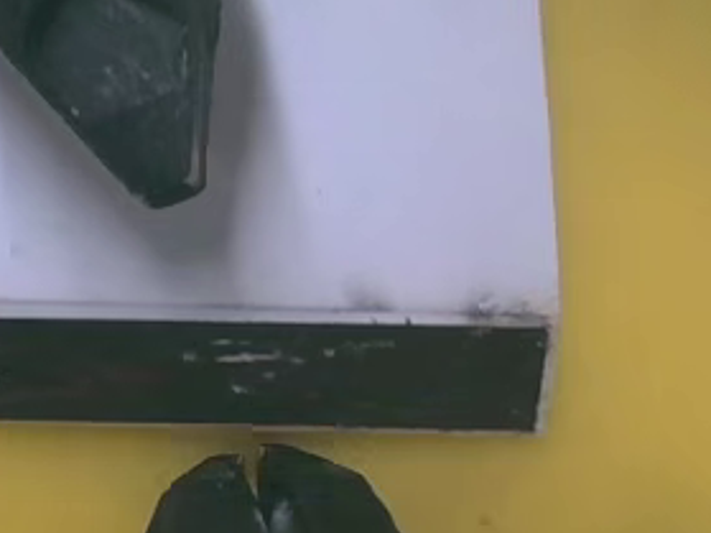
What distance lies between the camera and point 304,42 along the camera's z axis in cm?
10.8

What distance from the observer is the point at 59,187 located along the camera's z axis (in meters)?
0.099

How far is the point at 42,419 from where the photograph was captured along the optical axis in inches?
3.81

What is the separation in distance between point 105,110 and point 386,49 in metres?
0.036

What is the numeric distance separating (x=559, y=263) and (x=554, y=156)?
1.2 centimetres

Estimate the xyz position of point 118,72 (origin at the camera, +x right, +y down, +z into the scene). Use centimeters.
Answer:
(-2.0, -1.6, 8.3)

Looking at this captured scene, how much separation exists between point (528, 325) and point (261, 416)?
1.07 inches

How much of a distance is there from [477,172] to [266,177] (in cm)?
2.1

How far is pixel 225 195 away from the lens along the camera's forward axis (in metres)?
0.101

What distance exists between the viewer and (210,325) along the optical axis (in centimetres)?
9.6

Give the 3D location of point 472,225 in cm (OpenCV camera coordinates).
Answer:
(1.1, -0.4, 10.3)

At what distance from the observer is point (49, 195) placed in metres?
0.098

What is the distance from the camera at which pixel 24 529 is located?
0.093m

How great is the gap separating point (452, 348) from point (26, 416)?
0.140 feet

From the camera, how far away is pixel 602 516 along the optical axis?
0.101m

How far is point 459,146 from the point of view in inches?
4.18

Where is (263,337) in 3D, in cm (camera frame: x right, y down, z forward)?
(-0.9, 0.7, 9.7)
